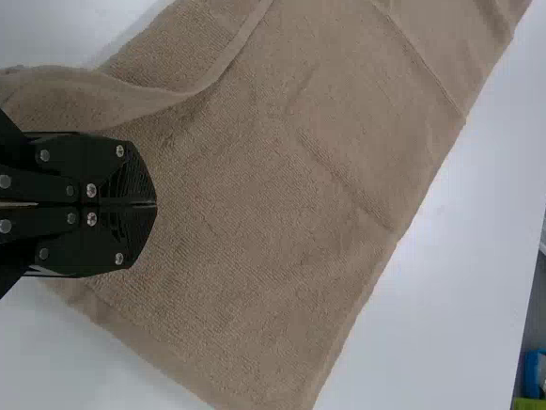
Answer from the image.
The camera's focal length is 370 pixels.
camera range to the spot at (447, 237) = 14.7 inches.
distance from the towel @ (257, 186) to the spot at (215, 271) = 2.7 inches.
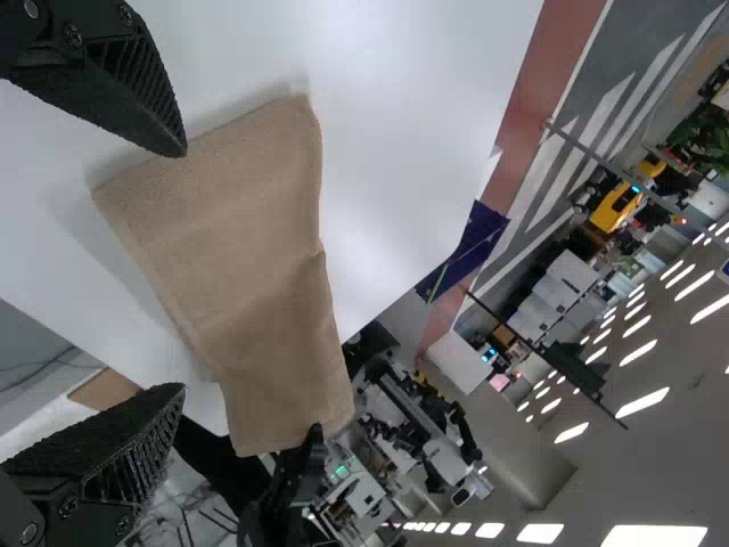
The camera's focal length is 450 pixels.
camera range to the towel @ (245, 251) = 16.1 inches.
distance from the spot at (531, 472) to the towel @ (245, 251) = 268.2 inches.
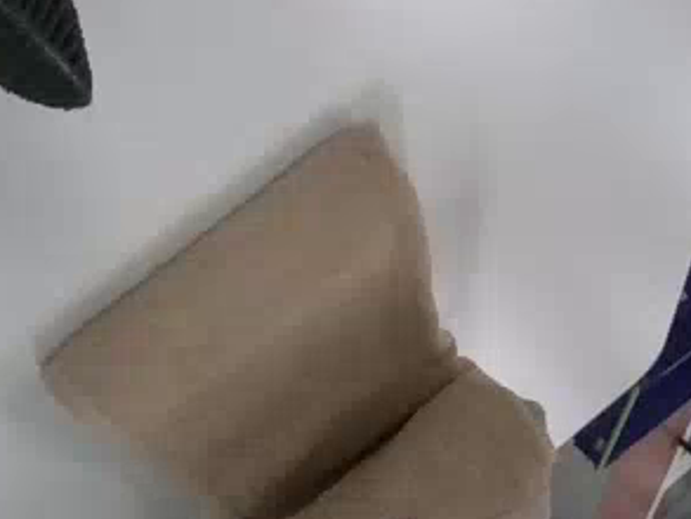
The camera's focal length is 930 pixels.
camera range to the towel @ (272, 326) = 16.1 inches.
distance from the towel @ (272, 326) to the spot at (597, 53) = 9.0 inches.
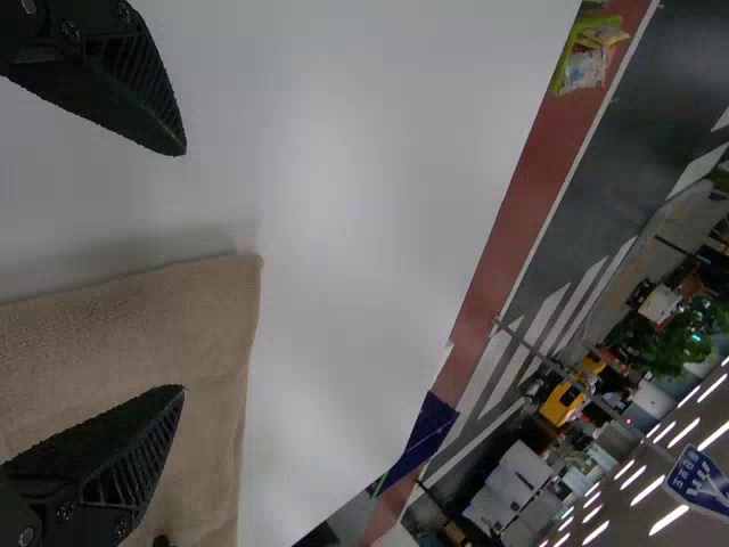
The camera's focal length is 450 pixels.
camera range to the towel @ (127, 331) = 11.4 inches.
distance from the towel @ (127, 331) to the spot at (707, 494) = 137.1 inches.
